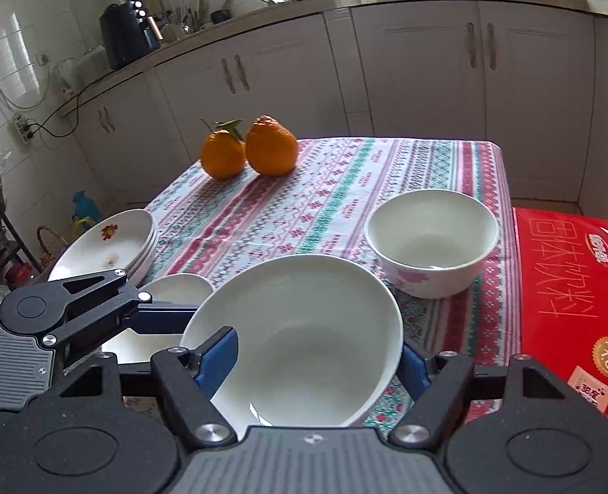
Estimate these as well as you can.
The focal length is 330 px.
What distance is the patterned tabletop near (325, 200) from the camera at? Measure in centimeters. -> 43 centimeters
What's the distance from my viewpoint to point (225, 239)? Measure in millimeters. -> 413 millimeters
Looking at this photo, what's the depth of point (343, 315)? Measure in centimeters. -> 16 centimeters
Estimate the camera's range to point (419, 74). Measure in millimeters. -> 895 millimeters
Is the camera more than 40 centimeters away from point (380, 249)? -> no
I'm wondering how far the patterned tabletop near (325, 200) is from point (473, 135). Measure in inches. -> 31 inches
